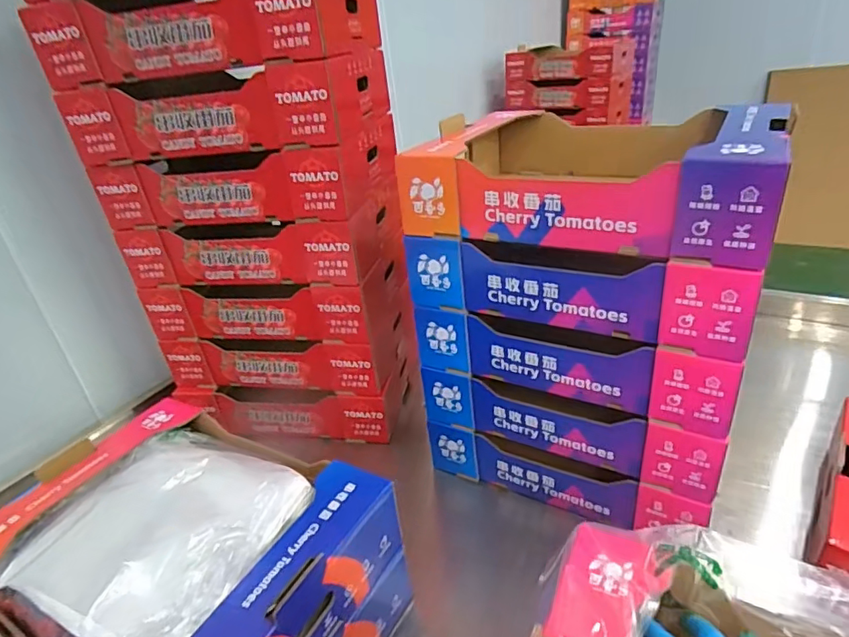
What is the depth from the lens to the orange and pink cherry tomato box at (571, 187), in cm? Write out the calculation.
Edge pixels: (397, 187), (786, 187)
Actual span across the line of sight ≈ 48.4 cm
Apparent span = 786 − 397 = 389 px
Focal length ≈ 530 px
Distance = focal length × actual span ÷ apparent span = 530 × 48.4 ÷ 389 = 65.9 cm
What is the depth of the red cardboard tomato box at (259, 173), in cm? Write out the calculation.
Edge pixels: (104, 214), (393, 162)
Actual span across the line of sight ≈ 47.5 cm
Apparent span = √((393 − 104)² + (214 − 162)²) = 294 px
Distance = focal length × actual span ÷ apparent span = 530 × 47.5 ÷ 294 = 85.6 cm
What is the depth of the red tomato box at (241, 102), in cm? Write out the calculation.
Edge pixels: (70, 136), (389, 93)
Actual span across the line of sight ≈ 49.1 cm
Apparent span = √((389 − 70)² + (136 − 93)²) = 322 px
Distance = focal length × actual span ÷ apparent span = 530 × 49.1 ÷ 322 = 80.8 cm
